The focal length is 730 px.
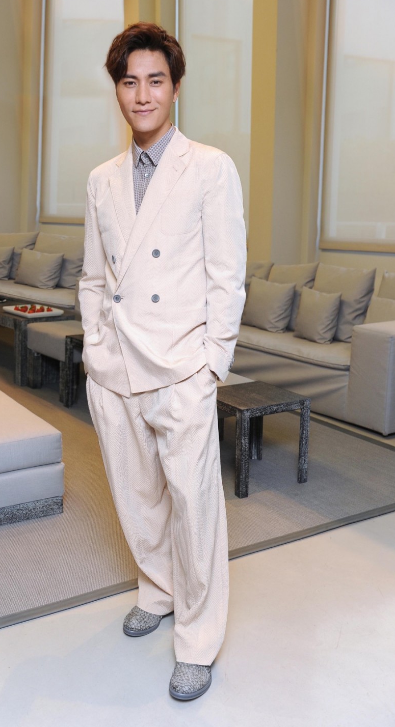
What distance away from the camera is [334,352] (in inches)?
175

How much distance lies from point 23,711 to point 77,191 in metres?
8.07

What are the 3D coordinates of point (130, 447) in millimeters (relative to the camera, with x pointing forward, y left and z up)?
(1896, 172, -218)

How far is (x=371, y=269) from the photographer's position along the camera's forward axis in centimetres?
541

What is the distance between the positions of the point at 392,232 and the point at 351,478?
2.82m

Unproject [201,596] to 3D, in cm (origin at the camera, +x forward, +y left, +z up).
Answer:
(180, -1, -57)

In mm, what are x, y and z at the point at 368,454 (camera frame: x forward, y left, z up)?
(3781, -879, -468)

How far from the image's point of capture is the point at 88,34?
29.3ft

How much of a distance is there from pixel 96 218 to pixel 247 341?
320 centimetres

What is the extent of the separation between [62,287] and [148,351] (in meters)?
6.01

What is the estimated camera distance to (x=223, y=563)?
1.86m

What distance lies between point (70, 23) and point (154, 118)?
8327 millimetres

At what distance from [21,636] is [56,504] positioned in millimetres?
901

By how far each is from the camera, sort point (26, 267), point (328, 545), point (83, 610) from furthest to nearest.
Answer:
point (26, 267) → point (328, 545) → point (83, 610)

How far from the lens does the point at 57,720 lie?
1.73m

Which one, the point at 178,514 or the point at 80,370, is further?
the point at 80,370

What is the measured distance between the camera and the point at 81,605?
2.27m

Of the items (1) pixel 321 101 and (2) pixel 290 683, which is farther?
(1) pixel 321 101

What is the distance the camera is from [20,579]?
7.94 feet

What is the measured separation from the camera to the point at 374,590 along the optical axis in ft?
7.89

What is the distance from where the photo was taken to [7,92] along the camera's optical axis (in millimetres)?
9423

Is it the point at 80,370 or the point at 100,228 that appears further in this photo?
the point at 80,370

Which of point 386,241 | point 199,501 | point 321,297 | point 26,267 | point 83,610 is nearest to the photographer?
point 199,501
